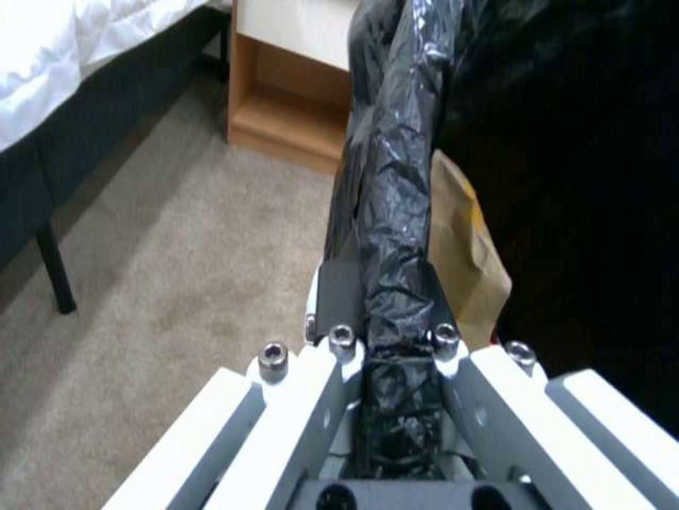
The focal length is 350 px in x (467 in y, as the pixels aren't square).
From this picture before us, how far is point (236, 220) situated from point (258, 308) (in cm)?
23.1

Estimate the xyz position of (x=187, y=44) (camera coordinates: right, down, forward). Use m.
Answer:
(-0.394, -0.403, 0.877)

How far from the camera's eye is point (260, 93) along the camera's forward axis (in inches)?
47.85

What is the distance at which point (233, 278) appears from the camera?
0.790 metres

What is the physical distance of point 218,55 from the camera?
1.356m

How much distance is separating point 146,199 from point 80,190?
145 millimetres

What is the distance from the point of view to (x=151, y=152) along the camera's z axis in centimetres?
96.9

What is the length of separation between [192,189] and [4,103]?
0.575 meters

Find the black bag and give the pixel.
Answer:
(392, 212)

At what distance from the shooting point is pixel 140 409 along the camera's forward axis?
1.885 feet

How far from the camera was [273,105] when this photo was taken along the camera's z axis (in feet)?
3.906

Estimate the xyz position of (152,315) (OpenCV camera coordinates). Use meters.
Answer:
(-0.376, 0.093, 0.681)

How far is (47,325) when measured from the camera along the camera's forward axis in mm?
614

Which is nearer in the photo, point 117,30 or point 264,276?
point 117,30

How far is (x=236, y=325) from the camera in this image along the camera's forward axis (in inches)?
28.31

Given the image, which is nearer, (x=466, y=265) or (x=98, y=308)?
(x=466, y=265)

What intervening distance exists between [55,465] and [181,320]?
254 mm

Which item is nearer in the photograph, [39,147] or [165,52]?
[39,147]
